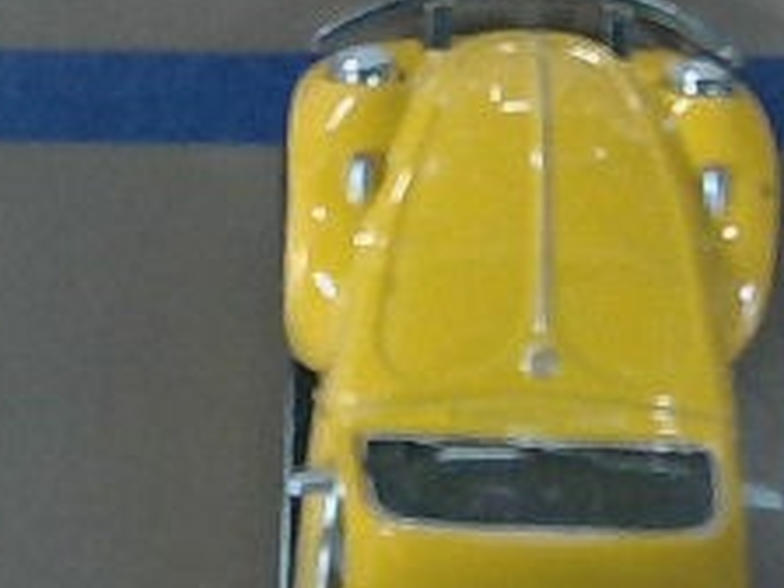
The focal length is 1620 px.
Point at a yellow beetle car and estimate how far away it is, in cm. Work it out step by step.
Location: (530, 155)
Edge pixels: (288, 477), (743, 484)
Apparent size = √((743 - 288)² + (484 - 477)²) = 455 px
Actual size ≈ 4.0 cm
Depth = focal length · actual size / apparent size = 1620 · 4.0 / 455 = 14.2 cm
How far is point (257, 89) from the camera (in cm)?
17.9
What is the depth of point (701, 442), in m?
0.140
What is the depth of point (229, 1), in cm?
17.9
